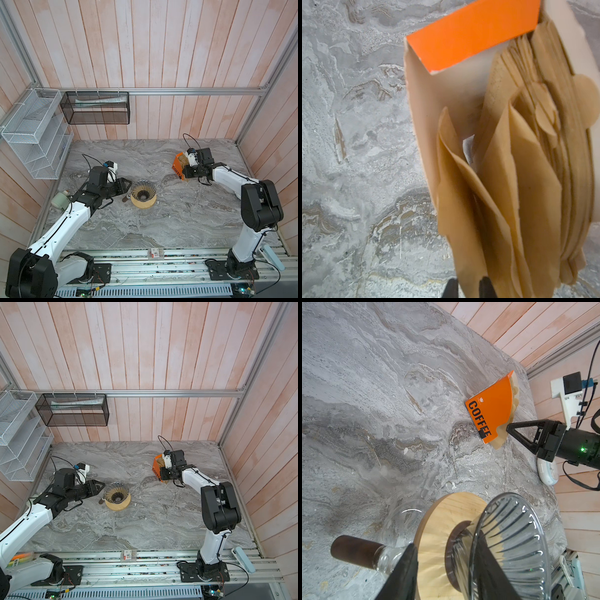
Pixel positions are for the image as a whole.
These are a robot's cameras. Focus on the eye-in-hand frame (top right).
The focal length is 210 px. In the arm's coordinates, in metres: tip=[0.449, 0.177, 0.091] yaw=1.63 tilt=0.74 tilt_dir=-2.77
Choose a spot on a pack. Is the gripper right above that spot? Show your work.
Pack: pixel (571, 181)
Spot straight below the gripper: (465, 289)
Gap right in the picture ≈ 0.048 m
Gap up in the picture ≈ 0.043 m
Picture right, in the arm's axes = (cos(yaw), sin(yaw)) = (cos(1.63), sin(1.63)) = (-0.059, 0.998)
Picture up, in the arm's axes = (-sin(yaw), cos(yaw)) = (-0.998, -0.059)
Move = gap right × picture right + gap up × picture up = 0.048 × (-0.059, 0.998) + 0.043 × (-0.998, -0.059) = (-0.046, 0.045) m
Target = tip + move = (0.449, 0.177) + (-0.046, 0.045) = (0.403, 0.222) m
Distance to move = √((-0.046)² + 0.045²) = 0.064 m
Lined up (within 0.02 m)? 0.064 ≥ 0.02, so no
